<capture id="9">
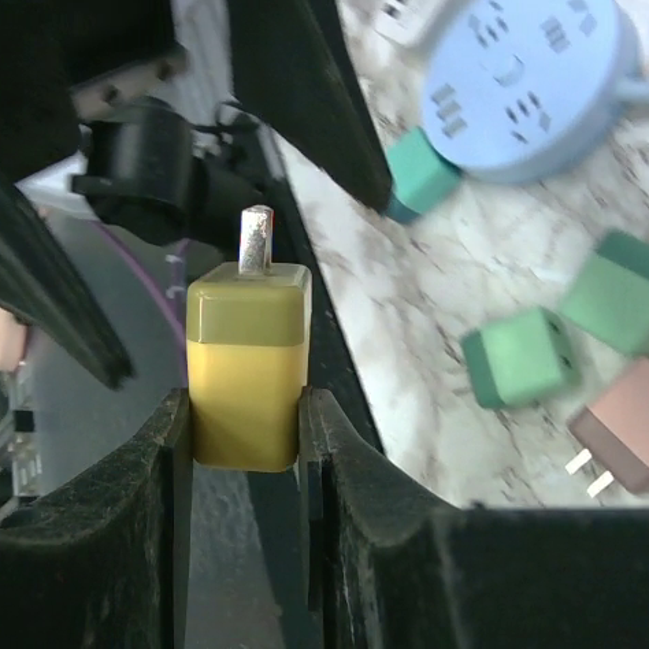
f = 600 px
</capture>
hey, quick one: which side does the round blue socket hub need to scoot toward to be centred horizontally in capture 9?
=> left
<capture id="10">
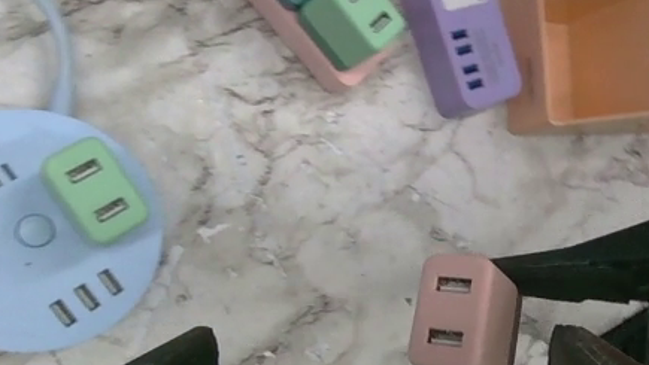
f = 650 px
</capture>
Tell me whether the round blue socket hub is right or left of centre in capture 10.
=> left
